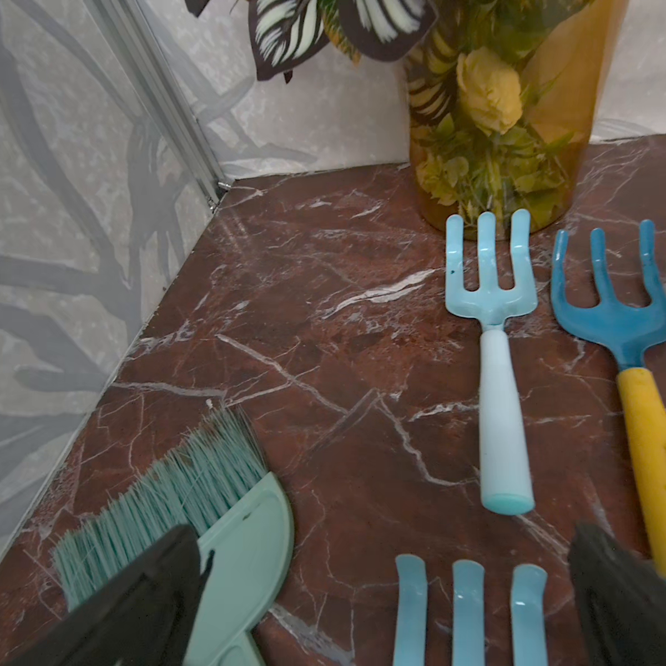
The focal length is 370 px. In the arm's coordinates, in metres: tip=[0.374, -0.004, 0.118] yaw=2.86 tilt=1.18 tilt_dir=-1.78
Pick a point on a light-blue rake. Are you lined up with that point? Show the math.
Light-blue rake: at (469, 611)
Going straight down, the gripper lands at: (425, 601)
Offset right in the image ≈ 0.020 m
Offset up in the image ≈ -0.004 m
Image right, in the arm's axes = (cos(yaw), sin(yaw)) = (cos(2.86), sin(2.86)) = (-0.961, 0.278)
Image up, in the arm's axes = (-sin(yaw), cos(yaw)) = (-0.278, -0.961)
Move = offset right × image right + offset up × image up = 0.020 × (-0.961, 0.278) + (-0.004) × (-0.278, -0.961) = (-0.018, 0.009) m
Goal = tip + move = (0.374, -0.004) + (-0.018, 0.009) = (0.356, 0.005) m
Distance to move = √((-0.018)² + 0.009²) = 0.02012 m
Lined up (within 0.02 m)? 0.02012 ≥ 0.02, so no
